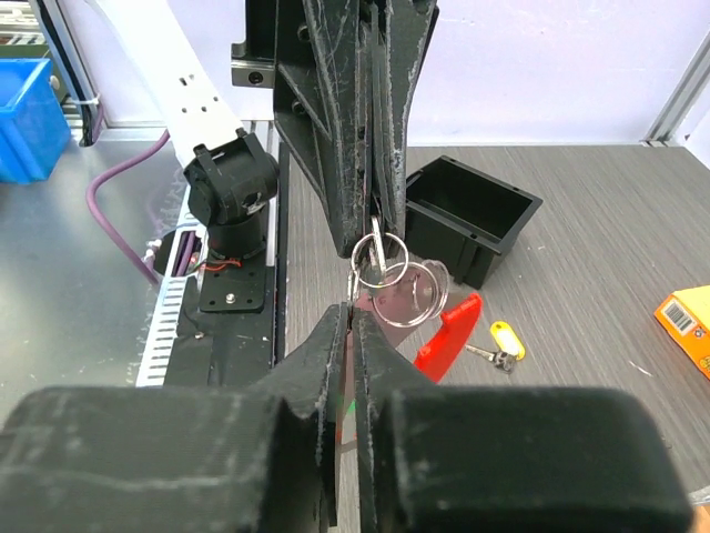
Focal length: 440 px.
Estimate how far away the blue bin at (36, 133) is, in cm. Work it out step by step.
Physical size: about 17.4 cm
Edges: (35, 59), (35, 180)
Size in the image = 180 - 59 = 121 px
Depth = focal length * physical size / size in the image = 440 * 17.4 / 121 = 63.3 cm
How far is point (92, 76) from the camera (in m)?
0.65
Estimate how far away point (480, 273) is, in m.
0.49
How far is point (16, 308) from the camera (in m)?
0.46
